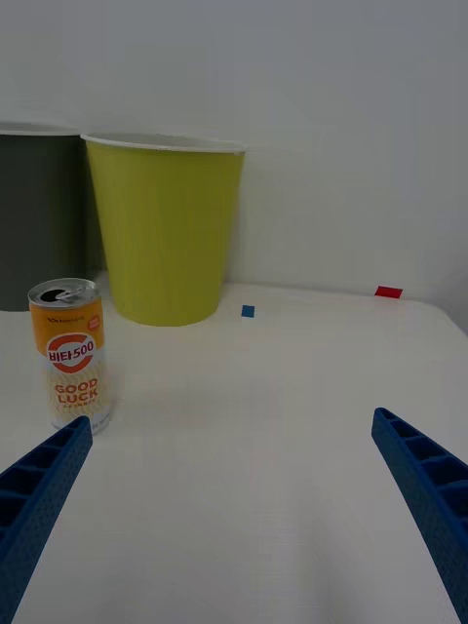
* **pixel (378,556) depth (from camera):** 268 millimeters.
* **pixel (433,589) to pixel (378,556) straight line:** 36 millimeters.
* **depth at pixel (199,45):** 515 millimeters.
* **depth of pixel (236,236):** 646 millimeters.
